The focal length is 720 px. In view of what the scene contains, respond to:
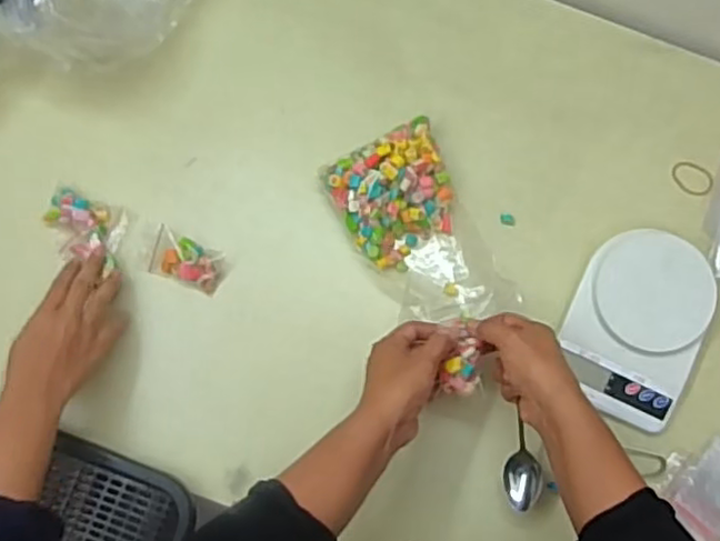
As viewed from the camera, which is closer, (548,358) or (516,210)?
(548,358)

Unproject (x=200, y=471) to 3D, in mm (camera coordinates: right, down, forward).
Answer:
(-154, 198, 692)

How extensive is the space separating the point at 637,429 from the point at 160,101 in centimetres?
58.7

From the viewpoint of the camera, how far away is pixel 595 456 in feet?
1.70

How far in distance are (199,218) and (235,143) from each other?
0.09 meters

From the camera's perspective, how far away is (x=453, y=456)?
2.250ft

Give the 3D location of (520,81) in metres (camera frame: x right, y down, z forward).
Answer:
(0.167, -0.191, 0.758)

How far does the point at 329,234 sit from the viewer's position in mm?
734

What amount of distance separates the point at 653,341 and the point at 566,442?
197mm

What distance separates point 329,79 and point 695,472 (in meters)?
0.54

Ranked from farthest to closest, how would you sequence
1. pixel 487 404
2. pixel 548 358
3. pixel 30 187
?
pixel 30 187, pixel 487 404, pixel 548 358

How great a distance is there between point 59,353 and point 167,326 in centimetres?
11.4

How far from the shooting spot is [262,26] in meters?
0.79

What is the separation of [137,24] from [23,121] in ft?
0.56

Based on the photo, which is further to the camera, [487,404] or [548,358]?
[487,404]

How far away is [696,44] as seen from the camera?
75.6 cm

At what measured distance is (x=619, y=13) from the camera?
763mm

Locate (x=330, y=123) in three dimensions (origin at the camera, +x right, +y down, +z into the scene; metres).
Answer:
(-0.028, -0.147, 0.762)

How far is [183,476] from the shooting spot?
2.261 ft

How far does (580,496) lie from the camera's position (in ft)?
1.69

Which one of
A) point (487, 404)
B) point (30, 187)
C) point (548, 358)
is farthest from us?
point (30, 187)

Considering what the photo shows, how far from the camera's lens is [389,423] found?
0.55 m
